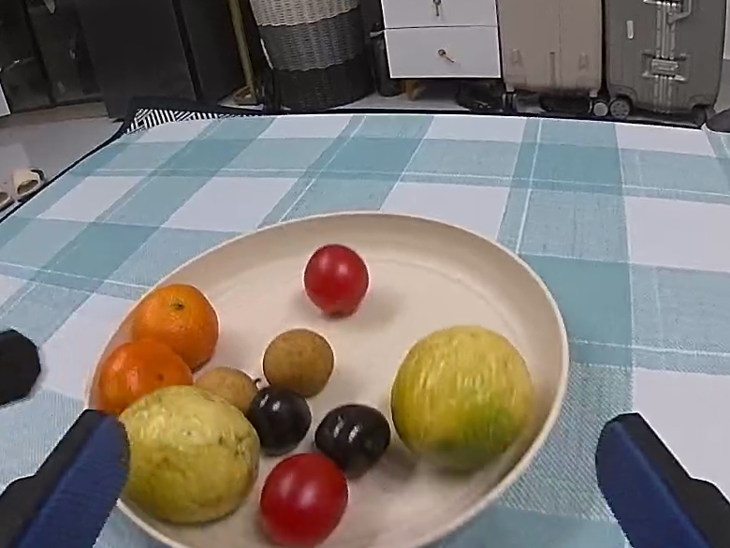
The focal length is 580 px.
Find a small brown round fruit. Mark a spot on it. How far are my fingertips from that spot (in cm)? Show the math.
Where the fingertips would meet: at (368, 419), depth ≈ 12.9 cm
Small brown round fruit: at (297, 360), depth ≈ 23.2 cm
Forward = object depth - fingertip depth = 23.2 - 12.9 = 10.3 cm
Right of the fingertips ≈ -2.8 cm
Down from the fingertips ≈ 0.4 cm
Distance = sqrt(forward^2 + right^2 + down^2) = sqrt(10.3^2 + (-2.8)^2 + 0.4^2) = 10.7 cm
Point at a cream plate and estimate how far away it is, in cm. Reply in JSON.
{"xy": [437, 275], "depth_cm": 29.1}
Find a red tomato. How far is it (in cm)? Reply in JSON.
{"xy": [301, 504], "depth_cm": 17.2}
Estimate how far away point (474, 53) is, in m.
1.71
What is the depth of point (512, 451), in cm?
19.4
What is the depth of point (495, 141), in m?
0.44
